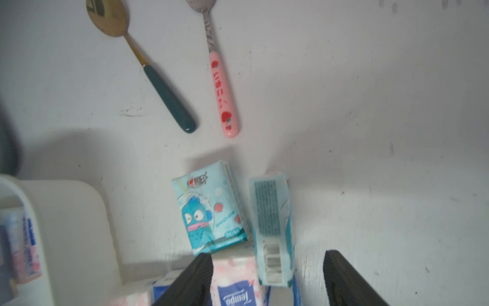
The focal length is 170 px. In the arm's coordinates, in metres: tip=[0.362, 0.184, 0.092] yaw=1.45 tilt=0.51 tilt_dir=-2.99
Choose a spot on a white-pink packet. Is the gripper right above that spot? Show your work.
White-pink packet: pixel (235, 280)
Going straight down, the gripper lands at: (268, 216)
Gap right in the image ≈ -0.024 m
Gap up in the image ≈ -0.040 m
Image right, in the arm's axes = (cos(yaw), sin(yaw)) = (cos(1.45), sin(1.45)) = (0.121, 0.993)
Image up, in the arm's axes = (-sin(yaw), cos(yaw)) = (-0.993, 0.121)
Move = gap right × image right + gap up × image up = -0.024 × (0.121, 0.993) + (-0.040) × (-0.993, 0.121) = (0.037, -0.029) m
Target = tip + move = (0.362, 0.184) + (0.037, -0.029) = (0.399, 0.155) m
Distance to move = √(0.037² + (-0.029)²) = 0.047 m
Lined up (within 0.02 m)? 0.047 ≥ 0.02, so no
